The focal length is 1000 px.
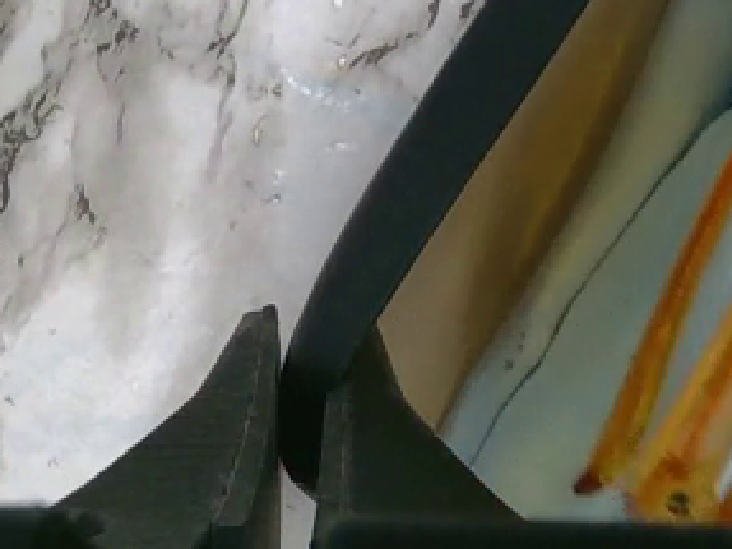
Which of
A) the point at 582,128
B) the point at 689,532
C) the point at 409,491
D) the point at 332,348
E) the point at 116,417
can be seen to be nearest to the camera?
the point at 689,532

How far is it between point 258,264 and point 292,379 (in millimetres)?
78

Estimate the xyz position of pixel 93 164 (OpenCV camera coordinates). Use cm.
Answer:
(-5.4, -2.2, 19.5)

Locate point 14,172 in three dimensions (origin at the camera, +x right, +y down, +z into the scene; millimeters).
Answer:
(-69, -20, 195)

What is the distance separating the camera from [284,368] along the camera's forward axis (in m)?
0.121

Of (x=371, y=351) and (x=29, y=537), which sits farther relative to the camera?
(x=371, y=351)

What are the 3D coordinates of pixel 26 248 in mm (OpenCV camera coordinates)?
(-66, -5, 195)

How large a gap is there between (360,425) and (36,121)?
122 millimetres

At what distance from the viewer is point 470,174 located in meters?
0.117

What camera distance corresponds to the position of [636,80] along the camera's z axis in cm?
16.8

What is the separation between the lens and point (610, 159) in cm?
16.8

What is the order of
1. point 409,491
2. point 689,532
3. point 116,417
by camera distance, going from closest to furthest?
point 689,532 → point 409,491 → point 116,417

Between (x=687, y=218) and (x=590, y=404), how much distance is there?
0.035 m

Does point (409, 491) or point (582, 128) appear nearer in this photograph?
point (409, 491)

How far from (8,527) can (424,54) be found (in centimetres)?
16.7

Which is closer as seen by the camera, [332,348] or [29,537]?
[29,537]

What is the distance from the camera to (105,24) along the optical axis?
0.640 ft

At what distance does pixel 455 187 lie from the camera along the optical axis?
0.385 ft

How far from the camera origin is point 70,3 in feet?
0.641

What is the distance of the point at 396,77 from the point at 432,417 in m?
0.069

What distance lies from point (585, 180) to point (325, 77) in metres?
0.057

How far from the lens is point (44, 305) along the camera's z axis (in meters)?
0.195

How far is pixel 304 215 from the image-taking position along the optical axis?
194mm
